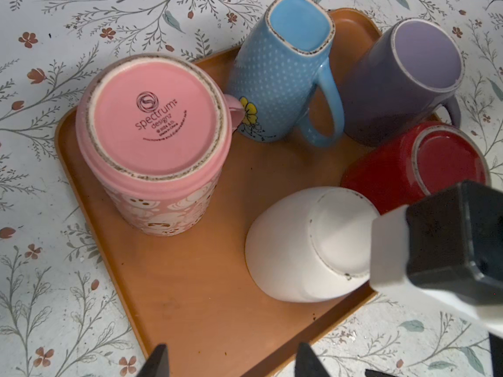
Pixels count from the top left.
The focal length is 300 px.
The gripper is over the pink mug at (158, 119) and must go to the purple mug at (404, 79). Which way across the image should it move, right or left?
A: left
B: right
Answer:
B
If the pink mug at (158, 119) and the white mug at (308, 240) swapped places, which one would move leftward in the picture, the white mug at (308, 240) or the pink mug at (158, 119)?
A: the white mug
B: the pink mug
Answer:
A
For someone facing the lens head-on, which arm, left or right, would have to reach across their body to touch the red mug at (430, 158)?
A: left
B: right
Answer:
B
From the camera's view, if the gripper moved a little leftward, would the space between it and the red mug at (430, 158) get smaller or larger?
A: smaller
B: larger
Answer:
B
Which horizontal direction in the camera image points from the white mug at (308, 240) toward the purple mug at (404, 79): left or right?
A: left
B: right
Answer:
B
